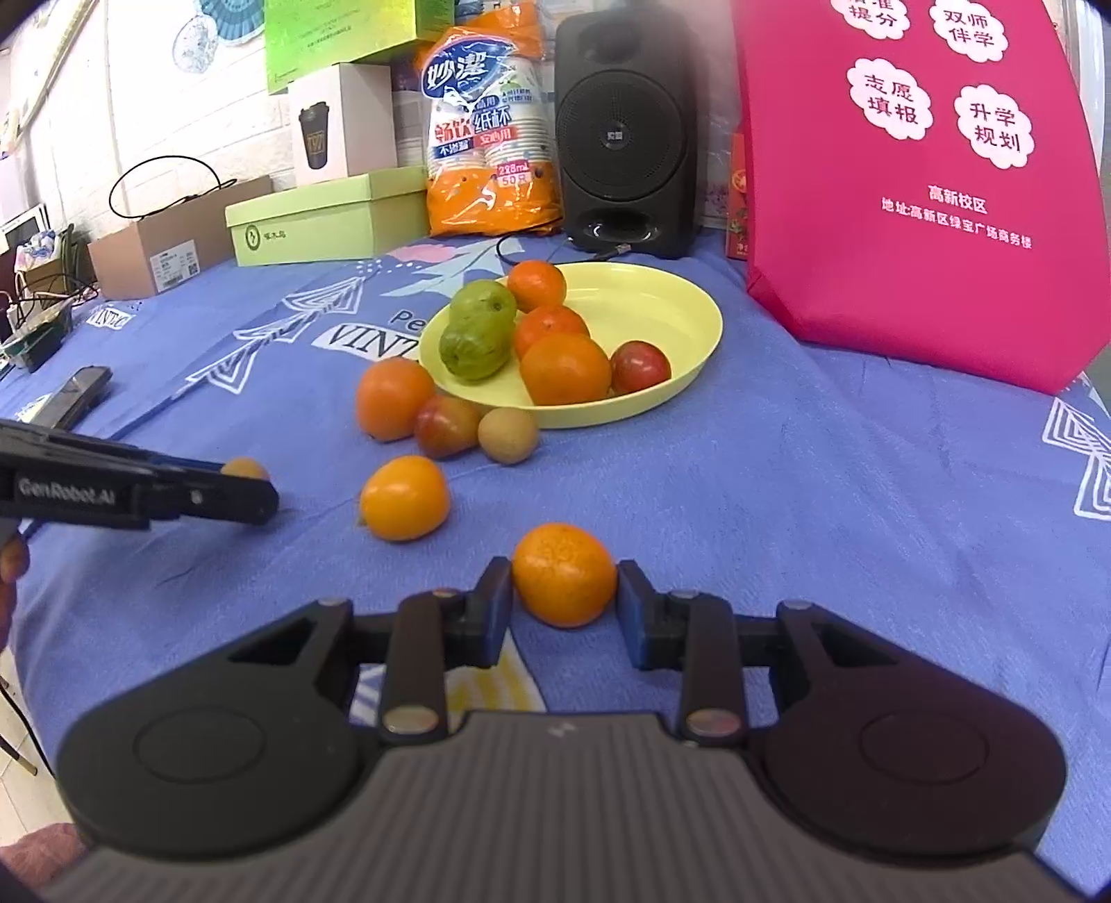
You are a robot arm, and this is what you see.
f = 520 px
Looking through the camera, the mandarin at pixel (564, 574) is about 12.7 centimeters away.
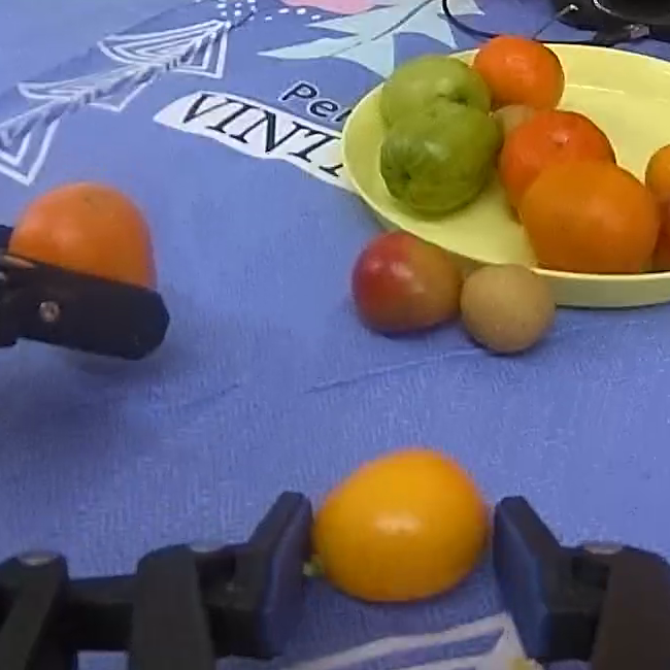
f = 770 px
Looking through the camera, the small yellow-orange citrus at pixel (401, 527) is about 12.7 centimeters away.
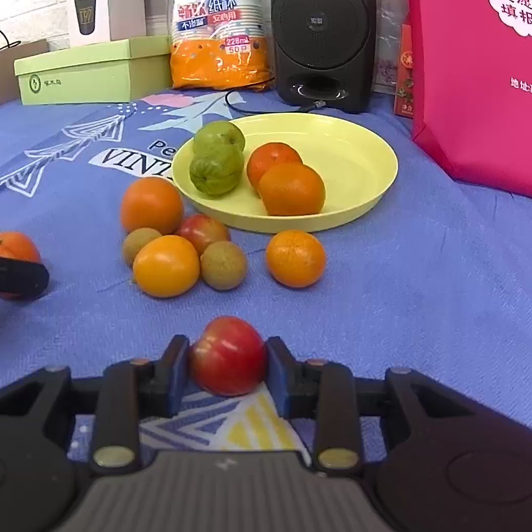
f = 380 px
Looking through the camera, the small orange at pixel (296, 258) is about 19.7 centimeters away.
